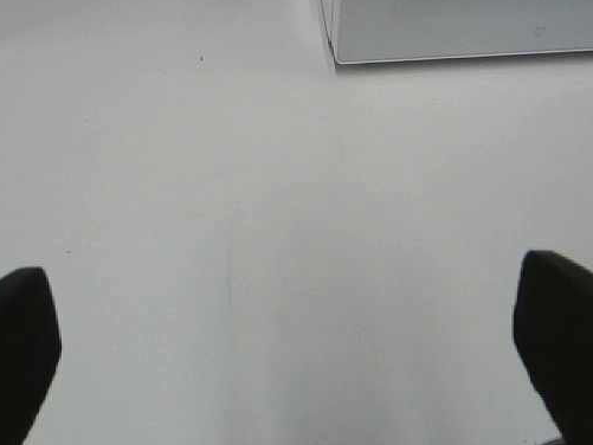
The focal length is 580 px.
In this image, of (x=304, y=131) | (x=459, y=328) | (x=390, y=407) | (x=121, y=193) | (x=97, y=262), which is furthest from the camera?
(x=304, y=131)

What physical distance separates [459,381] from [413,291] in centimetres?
6.4

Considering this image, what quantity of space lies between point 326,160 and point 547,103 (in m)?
0.202

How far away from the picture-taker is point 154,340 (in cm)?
38.0

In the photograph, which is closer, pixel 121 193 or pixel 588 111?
pixel 121 193

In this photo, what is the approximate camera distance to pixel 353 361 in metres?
0.372

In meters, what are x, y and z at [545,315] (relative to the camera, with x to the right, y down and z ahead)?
(0.047, 0.018, 0.114)

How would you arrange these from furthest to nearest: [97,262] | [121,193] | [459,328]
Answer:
[121,193] → [97,262] → [459,328]

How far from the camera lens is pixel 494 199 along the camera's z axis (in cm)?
44.6

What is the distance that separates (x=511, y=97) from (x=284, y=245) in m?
0.250

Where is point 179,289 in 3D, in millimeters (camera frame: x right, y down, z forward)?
(-80, 46, 402)

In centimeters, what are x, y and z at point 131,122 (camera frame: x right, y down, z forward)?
(-14.1, -8.6, 49.6)

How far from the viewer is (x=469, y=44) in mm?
514

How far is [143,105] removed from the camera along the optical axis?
19.99 inches

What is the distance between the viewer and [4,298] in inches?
3.99

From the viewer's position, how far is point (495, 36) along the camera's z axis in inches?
20.05

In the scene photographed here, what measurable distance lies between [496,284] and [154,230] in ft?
0.804

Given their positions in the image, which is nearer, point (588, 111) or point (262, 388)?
point (262, 388)

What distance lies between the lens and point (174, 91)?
51.9cm

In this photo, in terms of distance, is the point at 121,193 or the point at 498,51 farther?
the point at 498,51

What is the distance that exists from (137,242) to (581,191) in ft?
1.100

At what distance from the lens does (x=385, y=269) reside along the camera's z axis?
0.411m

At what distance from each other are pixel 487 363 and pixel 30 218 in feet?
1.104
